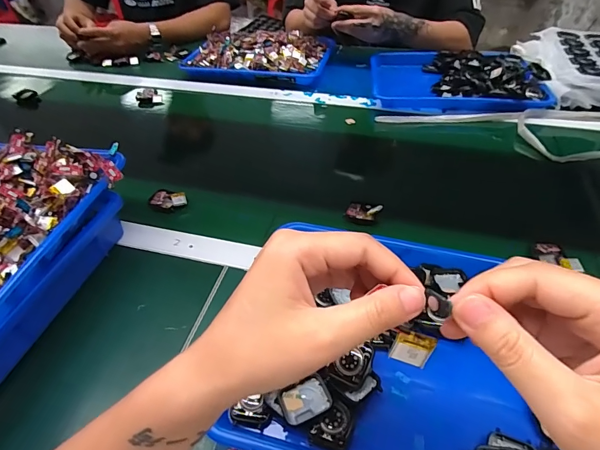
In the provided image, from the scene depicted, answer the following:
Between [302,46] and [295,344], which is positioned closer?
[295,344]

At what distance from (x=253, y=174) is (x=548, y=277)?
1531mm

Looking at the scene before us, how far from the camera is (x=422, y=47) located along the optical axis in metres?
0.89

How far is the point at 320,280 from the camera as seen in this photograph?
242 millimetres

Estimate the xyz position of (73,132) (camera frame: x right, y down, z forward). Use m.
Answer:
(-0.638, -0.261, 1.069)

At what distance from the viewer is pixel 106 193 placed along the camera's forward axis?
45.7 cm

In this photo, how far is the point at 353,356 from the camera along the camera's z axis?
337mm

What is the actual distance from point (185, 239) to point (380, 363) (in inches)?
11.49

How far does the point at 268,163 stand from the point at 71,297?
1.22 m

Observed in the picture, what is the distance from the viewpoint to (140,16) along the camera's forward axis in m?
1.22

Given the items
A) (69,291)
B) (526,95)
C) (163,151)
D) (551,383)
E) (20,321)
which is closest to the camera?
(551,383)

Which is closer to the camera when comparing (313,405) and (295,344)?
(295,344)

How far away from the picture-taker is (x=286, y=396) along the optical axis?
13.10 inches

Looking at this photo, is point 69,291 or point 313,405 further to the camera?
point 69,291

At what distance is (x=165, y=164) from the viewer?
151.5 cm

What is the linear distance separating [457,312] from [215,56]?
876 millimetres

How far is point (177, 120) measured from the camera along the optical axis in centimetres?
144.7

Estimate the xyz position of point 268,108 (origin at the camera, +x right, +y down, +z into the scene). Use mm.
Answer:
(-119, -444, 1447)

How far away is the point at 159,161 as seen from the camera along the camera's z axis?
1.48 meters

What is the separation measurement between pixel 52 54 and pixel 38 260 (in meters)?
1.28

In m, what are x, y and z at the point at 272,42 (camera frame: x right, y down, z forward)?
(-0.062, -0.420, 0.878)

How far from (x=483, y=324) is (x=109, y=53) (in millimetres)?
1101

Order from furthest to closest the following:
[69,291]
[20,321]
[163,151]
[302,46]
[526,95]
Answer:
1. [163,151]
2. [302,46]
3. [526,95]
4. [69,291]
5. [20,321]
